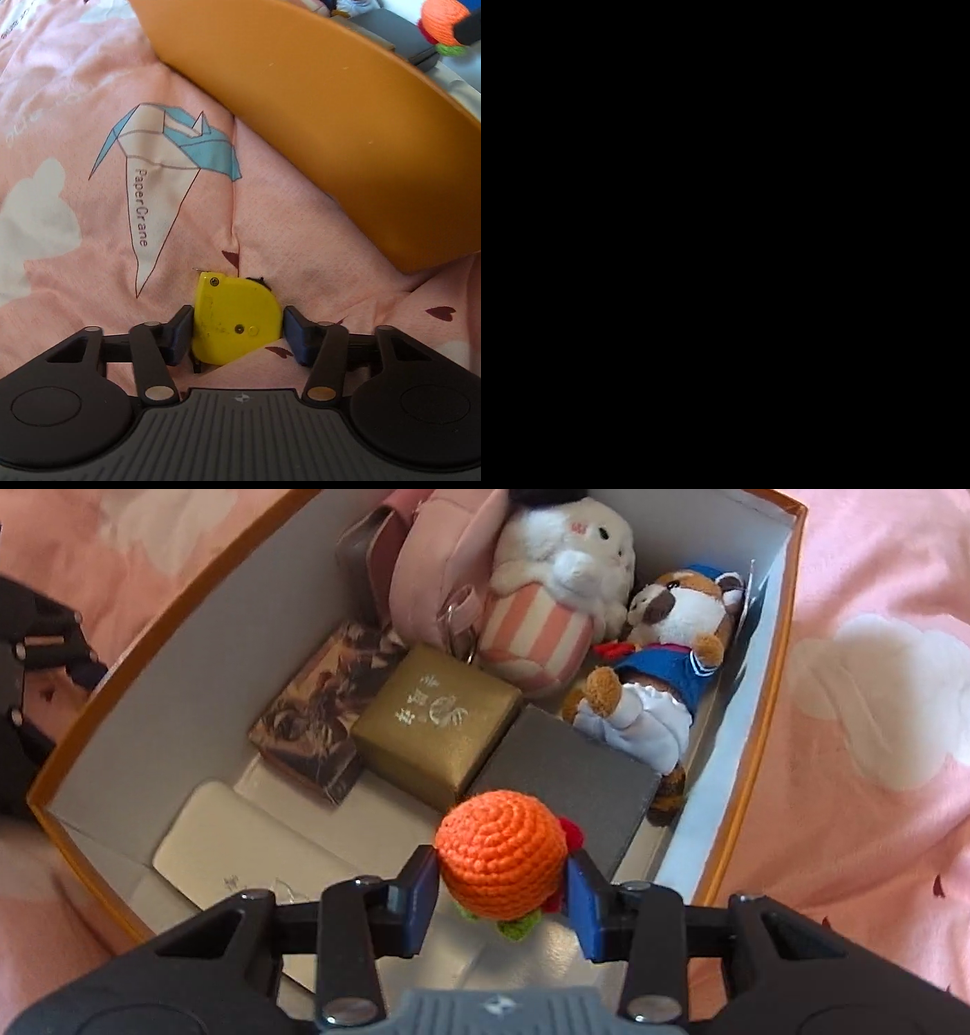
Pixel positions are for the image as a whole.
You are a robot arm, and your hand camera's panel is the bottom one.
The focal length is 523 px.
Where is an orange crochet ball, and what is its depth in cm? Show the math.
Position in the image: (499, 864)
Edges: (472, 916), (535, 797)
Size in pixels = √((535 − 472)² + (916 − 797)²) = 135 px
Physical size ≈ 3.6 cm
Distance from the camera = focal length × physical size / size in pixels = 523 × 3.6 / 135 = 13.9 cm
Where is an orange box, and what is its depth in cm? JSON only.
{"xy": [739, 797], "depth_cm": 14.3}
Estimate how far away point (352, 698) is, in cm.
25.6
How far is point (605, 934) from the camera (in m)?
0.094
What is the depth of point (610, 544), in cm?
24.5
